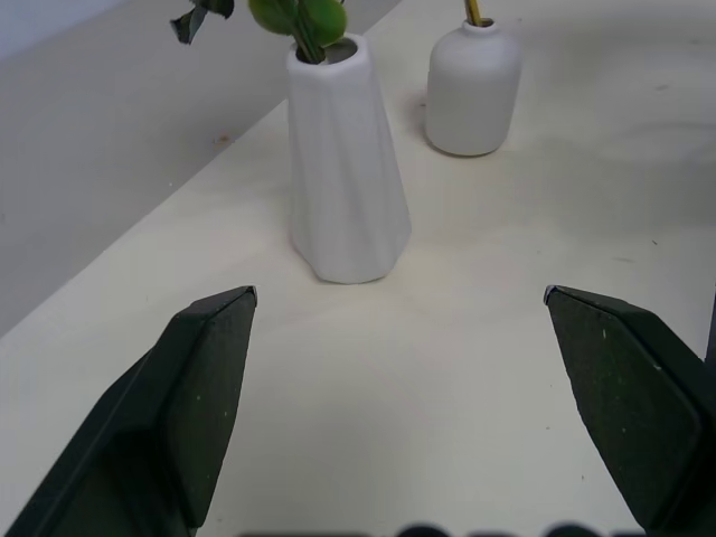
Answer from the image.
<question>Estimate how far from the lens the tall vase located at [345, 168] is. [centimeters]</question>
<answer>22.3cm.</answer>
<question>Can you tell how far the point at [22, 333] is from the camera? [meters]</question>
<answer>0.286m.</answer>
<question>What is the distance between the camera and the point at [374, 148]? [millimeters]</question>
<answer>224mm.</answer>
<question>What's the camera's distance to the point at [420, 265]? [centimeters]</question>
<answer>29.5cm.</answer>
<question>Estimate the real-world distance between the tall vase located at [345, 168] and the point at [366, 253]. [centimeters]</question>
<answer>6.0cm.</answer>
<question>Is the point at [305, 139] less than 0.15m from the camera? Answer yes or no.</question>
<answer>No.</answer>
